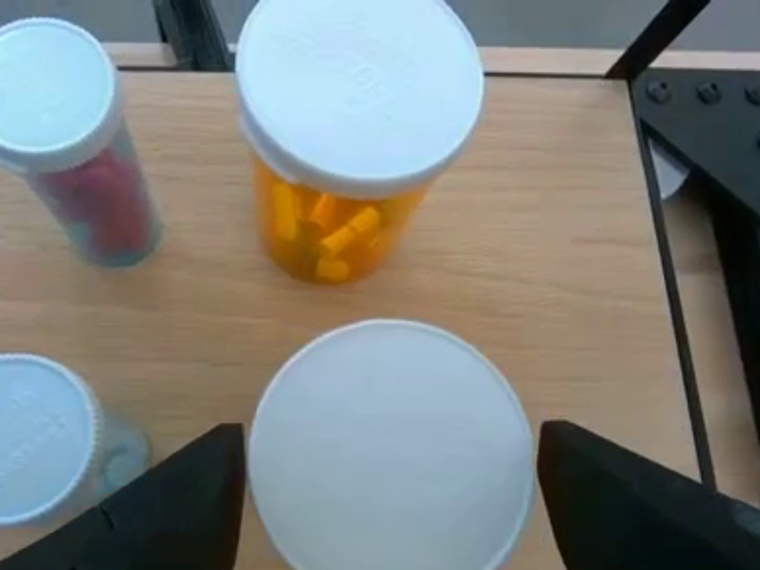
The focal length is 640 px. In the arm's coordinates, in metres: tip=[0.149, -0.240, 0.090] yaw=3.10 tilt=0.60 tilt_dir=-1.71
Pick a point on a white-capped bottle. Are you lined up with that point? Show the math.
White-capped bottle: at (390, 465)
Spot straight below the gripper: (410, 460)
Offset right in the image ≈ -0.006 m
Offset up in the image ≈ -0.002 m
Image right, in the arm's axes = (cos(yaw), sin(yaw)) = (cos(3.10), sin(3.10)) = (-0.999, 0.042)
Image up, in the arm's axes = (-sin(yaw), cos(yaw)) = (-0.042, -0.999)
Move = offset right * image right + offset up * image up = -0.006 * (-0.999, 0.042) + (-0.002) * (-0.042, -0.999) = (0.006, 0.002) m
New position = tip + move = (0.149, -0.240) + (0.006, 0.002) = (0.155, -0.238) m
Length of the move = sqrt(0.006^2 + 0.002^2) = 0.006 m
Lined up (within 0.02 m)? 0.006 < 0.02, so yes
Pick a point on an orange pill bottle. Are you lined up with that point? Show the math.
Orange pill bottle: at (355, 145)
Spot straight below the gripper: (410, 460)
Offset right in the image ≈ -0.010 m
Offset up in the image ≈ 0.053 m
Image right, in the arm's axes = (cos(yaw), sin(yaw)) = (cos(3.10), sin(3.10)) = (-0.999, 0.042)
Image up, in the arm's axes = (-sin(yaw), cos(yaw)) = (-0.042, -0.999)
Move = offset right * image right + offset up * image up = -0.010 * (-0.999, 0.042) + 0.053 * (-0.042, -0.999) = (0.008, -0.053) m
New position = tip + move = (0.149, -0.240) + (0.008, -0.053) = (0.157, -0.293) m
Length of the move = sqrt(0.008^2 + (-0.053)^2) = 0.054 m
Lined up (within 0.02 m)? 0.054 >= 0.02, so no
